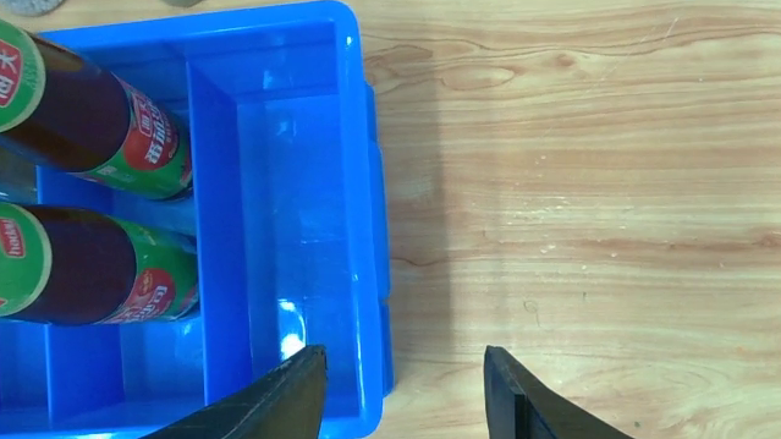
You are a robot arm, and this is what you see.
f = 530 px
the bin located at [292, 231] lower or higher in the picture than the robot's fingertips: higher
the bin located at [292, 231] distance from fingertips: 19.4 centimeters
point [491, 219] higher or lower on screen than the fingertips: higher
